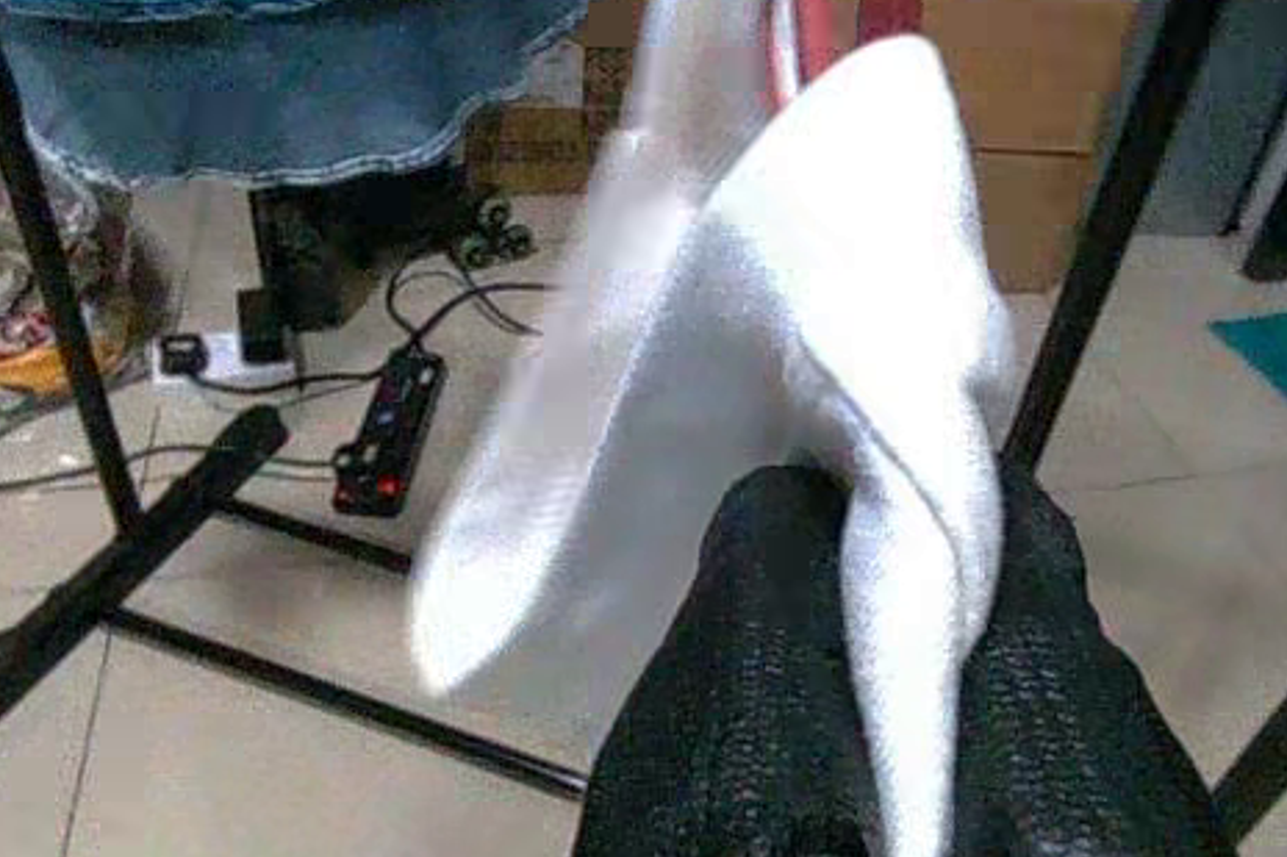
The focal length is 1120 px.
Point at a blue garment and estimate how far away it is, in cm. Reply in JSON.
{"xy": [337, 90], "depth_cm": 63.6}
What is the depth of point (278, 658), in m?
0.941
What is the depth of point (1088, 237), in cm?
57.4
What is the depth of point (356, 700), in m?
0.909
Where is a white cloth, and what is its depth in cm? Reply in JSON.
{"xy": [775, 303], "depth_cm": 8.4}
